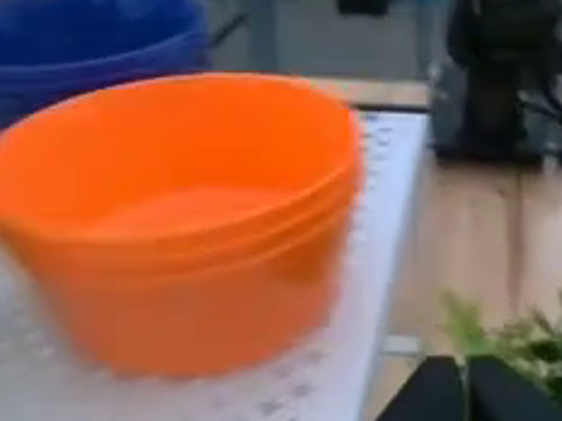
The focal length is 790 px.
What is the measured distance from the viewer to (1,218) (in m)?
0.232

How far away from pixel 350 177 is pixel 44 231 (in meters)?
0.090

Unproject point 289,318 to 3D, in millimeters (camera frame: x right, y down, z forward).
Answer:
(3, 34, 244)

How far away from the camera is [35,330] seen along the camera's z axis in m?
0.286

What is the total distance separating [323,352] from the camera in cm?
25.6

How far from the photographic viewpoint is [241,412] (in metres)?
0.238

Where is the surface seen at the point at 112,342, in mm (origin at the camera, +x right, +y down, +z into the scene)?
(-50, 41, 246)

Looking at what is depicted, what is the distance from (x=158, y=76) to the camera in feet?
1.136

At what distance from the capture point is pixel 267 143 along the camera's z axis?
0.304 m

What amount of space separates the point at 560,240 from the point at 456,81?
0.233 meters

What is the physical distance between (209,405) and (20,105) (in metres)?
0.161

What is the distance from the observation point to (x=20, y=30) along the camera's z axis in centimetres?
42.3

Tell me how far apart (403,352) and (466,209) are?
0.185m

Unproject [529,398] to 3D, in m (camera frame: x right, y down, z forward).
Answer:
(0.028, 0.021, 0.085)

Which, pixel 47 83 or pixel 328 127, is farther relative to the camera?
pixel 47 83

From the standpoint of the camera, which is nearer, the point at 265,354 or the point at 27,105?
the point at 265,354

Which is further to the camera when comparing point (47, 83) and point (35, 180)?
point (47, 83)

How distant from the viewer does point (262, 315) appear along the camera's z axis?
0.236 m

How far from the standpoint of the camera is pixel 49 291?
0.241 m

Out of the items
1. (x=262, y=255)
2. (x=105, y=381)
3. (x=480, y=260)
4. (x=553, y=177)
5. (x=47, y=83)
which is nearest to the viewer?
(x=262, y=255)

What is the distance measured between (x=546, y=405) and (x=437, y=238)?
52.1cm

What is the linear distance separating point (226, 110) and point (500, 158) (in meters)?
0.449

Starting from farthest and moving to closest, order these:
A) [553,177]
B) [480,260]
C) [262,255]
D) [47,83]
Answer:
1. [553,177]
2. [480,260]
3. [47,83]
4. [262,255]
